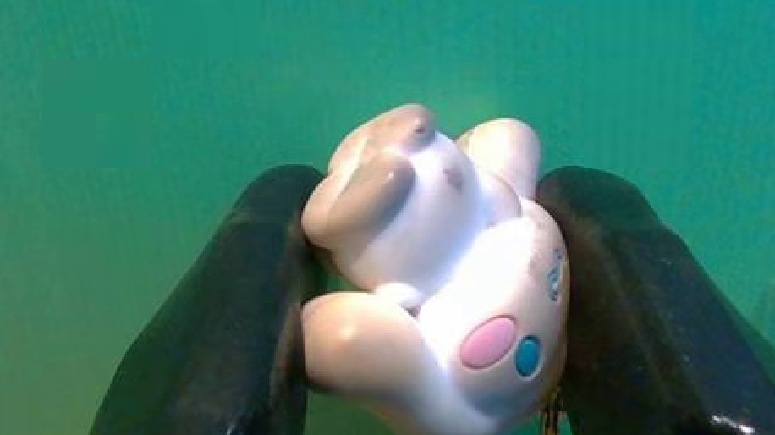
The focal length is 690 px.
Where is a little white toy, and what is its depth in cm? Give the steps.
Position in the image: (428, 220)
Endpoints: (349, 279), (567, 279)
Size in the image = 567 - 349 = 218 px
Physical size ≈ 2.5 cm
Distance = focal length * physical size / size in the image = 690 * 2.5 / 218 = 7.9 cm
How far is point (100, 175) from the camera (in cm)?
10.1
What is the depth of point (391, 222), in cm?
7.6
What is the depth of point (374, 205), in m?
0.08
